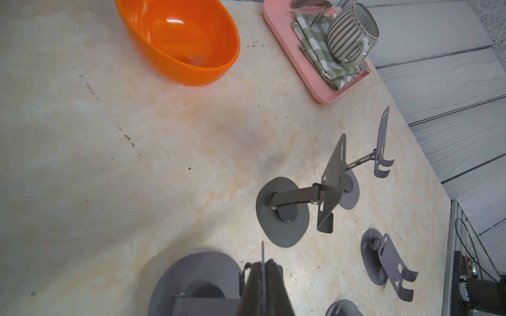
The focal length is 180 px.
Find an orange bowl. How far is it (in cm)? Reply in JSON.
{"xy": [183, 34], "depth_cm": 20.2}
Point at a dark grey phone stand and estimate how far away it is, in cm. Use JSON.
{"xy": [383, 263], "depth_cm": 28.2}
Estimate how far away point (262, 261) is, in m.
0.196
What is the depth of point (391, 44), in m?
0.542
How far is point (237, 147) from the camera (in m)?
0.227
